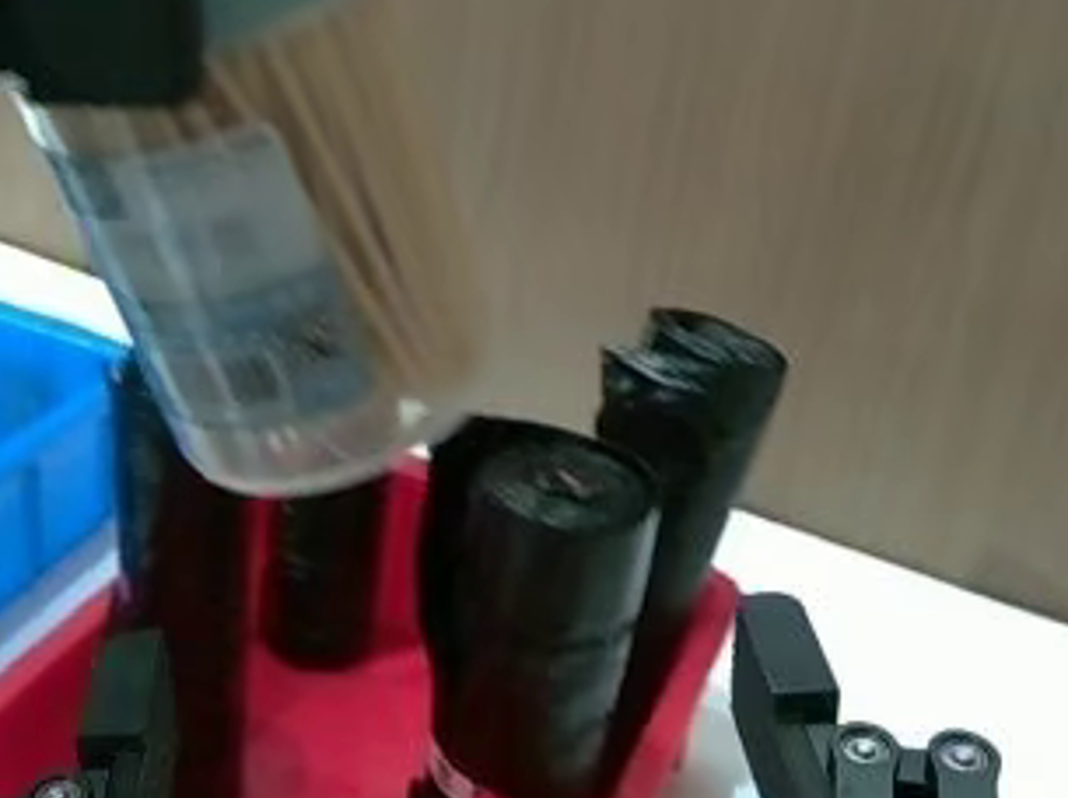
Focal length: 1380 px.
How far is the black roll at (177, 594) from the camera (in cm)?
39.3
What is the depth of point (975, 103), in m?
0.54
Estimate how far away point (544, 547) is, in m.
0.33
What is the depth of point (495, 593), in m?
0.34
